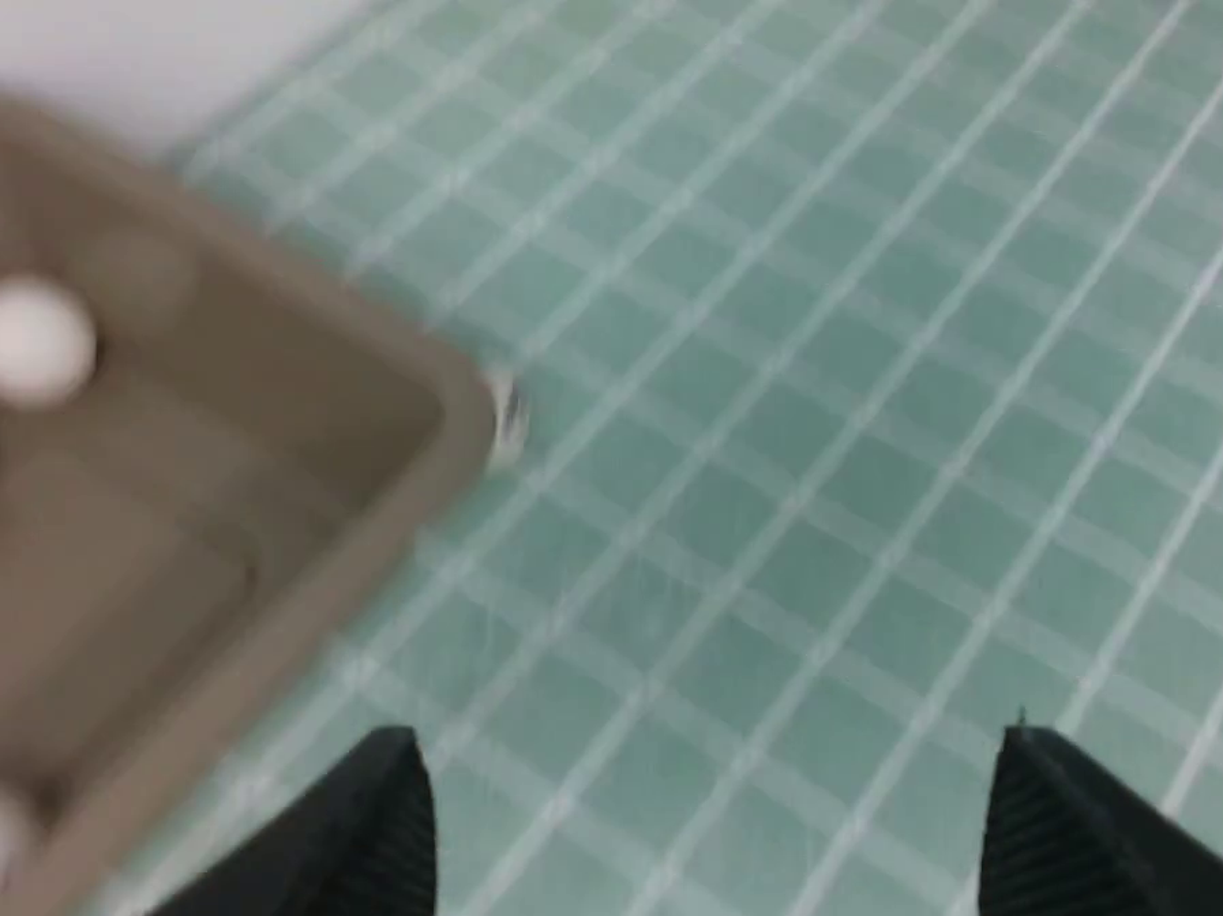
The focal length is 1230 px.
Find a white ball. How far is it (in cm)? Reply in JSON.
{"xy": [30, 325], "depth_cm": 40.3}
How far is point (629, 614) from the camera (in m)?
0.425
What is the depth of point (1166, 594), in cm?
45.3
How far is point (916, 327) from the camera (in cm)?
51.4
